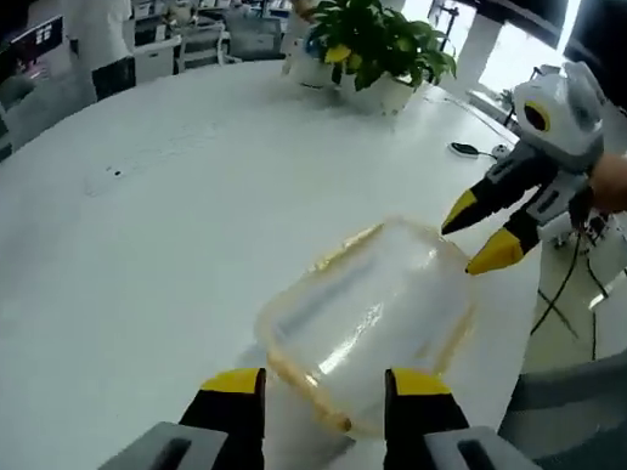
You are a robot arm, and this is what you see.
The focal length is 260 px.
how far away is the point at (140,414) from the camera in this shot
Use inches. The distance between the lens and the point at (140,414) is 5.4 inches.
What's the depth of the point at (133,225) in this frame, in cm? Along the camera's viewing axis, the point at (133,225) is 26.3 centimetres out.
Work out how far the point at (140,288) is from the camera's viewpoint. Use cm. The range from the camera to the point at (140,288) is 21.4 centimetres.
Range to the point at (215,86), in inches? From the viewpoint of this photo, the point at (215,86) is 24.6 inches away.
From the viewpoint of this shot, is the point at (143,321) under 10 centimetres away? No.
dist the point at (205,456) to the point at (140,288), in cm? The distance from the point at (205,456) to the point at (140,288) is 22.8 centimetres.
